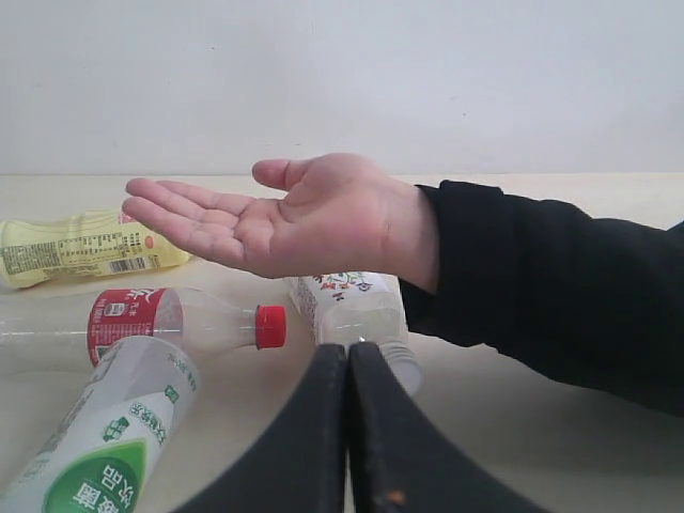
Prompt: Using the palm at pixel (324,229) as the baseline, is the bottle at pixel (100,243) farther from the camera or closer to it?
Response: Farther.

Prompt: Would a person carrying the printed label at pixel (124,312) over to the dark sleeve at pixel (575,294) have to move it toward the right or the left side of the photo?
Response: Right.

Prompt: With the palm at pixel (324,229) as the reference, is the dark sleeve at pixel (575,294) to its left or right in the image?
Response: Right.

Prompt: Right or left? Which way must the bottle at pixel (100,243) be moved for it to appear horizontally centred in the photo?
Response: Right.

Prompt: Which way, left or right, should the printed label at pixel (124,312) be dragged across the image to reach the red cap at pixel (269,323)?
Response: Right.

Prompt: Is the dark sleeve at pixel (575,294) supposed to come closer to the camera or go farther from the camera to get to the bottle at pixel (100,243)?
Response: Farther.

